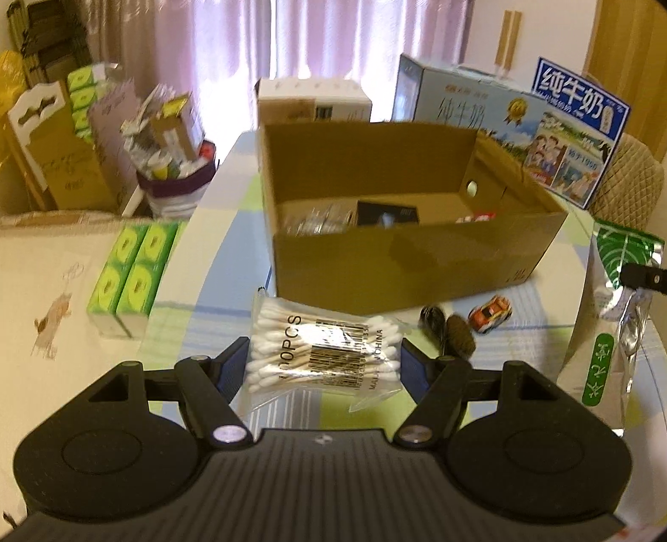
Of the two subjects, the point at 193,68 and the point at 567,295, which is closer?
the point at 567,295

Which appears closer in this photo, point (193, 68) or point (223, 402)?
point (223, 402)

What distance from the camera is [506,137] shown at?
493 mm

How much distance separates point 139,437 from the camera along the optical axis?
0.166 ft

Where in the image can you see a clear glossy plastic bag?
(324, 348)

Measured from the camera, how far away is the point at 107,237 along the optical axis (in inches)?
29.54

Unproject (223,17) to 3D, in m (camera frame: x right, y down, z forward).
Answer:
(-0.465, -1.096, 0.979)

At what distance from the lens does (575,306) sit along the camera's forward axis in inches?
14.33

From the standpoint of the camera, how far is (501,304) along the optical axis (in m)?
0.336

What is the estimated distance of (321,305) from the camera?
29.8cm

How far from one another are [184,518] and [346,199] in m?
0.460

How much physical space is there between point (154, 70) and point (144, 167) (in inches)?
28.78

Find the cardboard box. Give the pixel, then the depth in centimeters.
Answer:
(400,260), 27.1 centimeters

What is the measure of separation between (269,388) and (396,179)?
0.406 m

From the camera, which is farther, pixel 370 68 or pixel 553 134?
pixel 370 68

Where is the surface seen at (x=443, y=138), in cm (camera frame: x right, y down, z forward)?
(16.4, -19.6, 42.1)

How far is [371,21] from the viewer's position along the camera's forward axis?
1.039 metres

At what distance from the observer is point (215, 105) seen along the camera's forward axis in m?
1.288

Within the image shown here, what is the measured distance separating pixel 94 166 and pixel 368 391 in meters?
1.023
